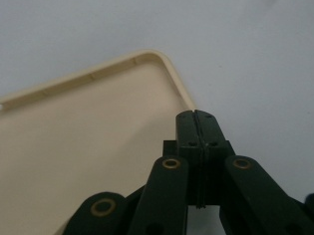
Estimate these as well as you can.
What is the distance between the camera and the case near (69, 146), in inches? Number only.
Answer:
4.1
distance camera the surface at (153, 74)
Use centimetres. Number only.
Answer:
12.2
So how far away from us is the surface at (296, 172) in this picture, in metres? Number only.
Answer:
0.107
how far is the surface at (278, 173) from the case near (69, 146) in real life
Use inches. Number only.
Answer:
4.1
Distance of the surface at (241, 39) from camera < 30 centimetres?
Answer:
yep
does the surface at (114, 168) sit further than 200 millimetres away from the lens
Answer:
nope
